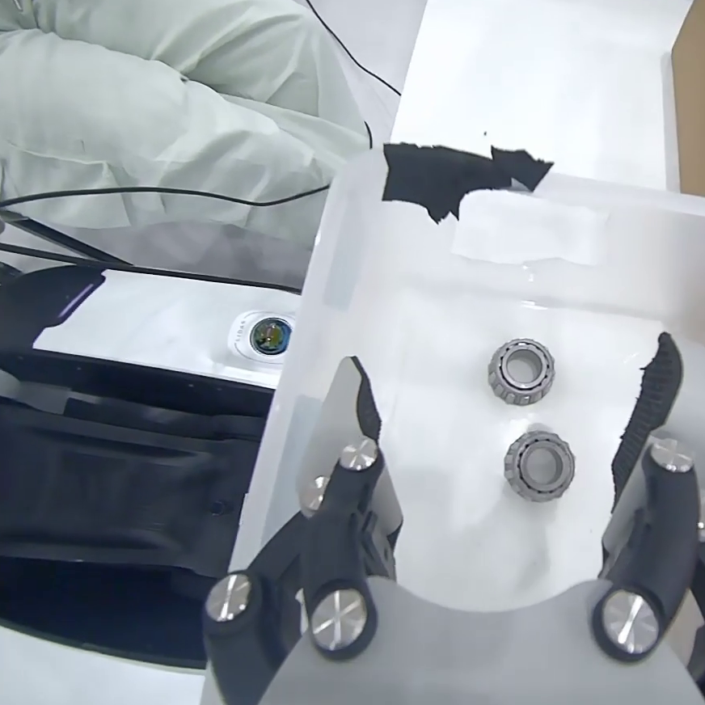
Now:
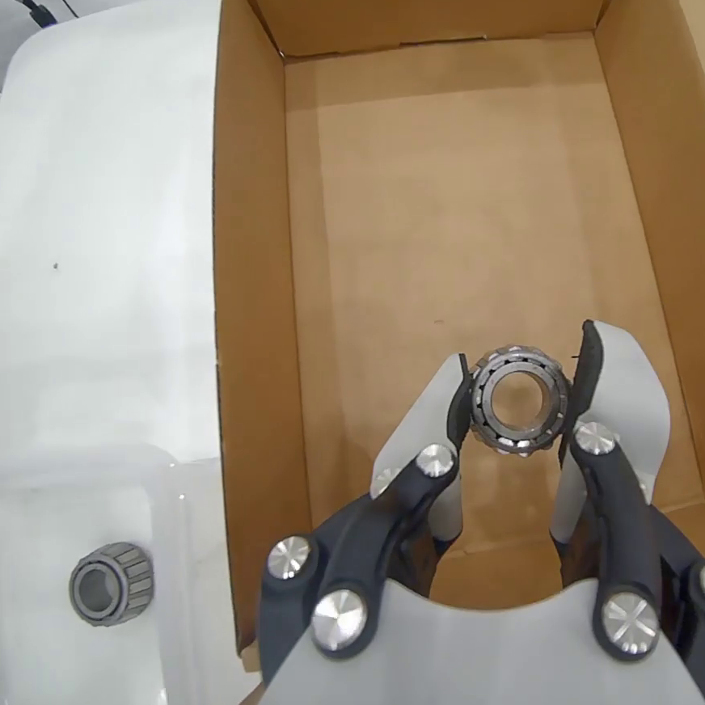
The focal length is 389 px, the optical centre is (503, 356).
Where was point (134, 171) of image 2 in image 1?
[554, 91]
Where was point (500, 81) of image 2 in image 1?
out of view
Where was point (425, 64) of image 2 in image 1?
out of view
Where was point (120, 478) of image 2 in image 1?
[529, 296]
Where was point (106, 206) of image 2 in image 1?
[530, 106]
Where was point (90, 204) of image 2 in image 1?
[517, 101]
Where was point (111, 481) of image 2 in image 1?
[520, 297]
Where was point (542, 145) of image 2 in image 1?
out of view
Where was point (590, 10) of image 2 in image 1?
out of view
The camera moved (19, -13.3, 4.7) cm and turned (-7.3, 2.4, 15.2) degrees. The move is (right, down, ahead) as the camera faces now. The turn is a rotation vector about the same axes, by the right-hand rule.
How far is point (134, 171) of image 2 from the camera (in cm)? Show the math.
In image 1: (554, 91)
Lens distortion: too large to triangulate
Estimated depth ≈ 21.9 cm
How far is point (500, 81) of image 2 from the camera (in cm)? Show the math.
In image 1: out of view, so can't triangulate
Estimated depth ≈ 23.2 cm
